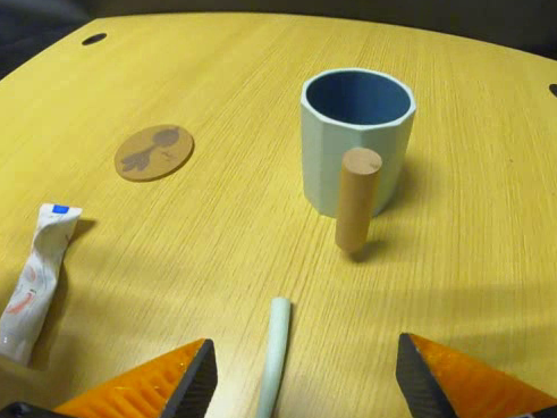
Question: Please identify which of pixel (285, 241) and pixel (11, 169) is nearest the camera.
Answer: pixel (285, 241)

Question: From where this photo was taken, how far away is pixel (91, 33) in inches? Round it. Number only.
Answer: 25

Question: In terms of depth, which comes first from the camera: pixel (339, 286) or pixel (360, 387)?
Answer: pixel (360, 387)

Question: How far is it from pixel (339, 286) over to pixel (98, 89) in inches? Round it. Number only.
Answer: 18

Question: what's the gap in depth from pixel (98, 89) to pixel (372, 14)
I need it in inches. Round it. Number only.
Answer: 3

